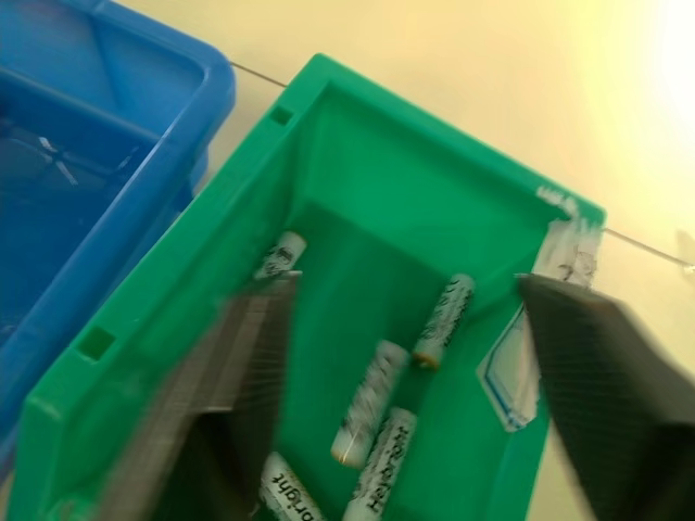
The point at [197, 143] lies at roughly 14.8 cm from the camera.
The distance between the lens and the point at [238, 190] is 12.9 cm.
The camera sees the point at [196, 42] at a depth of 15.7 cm.
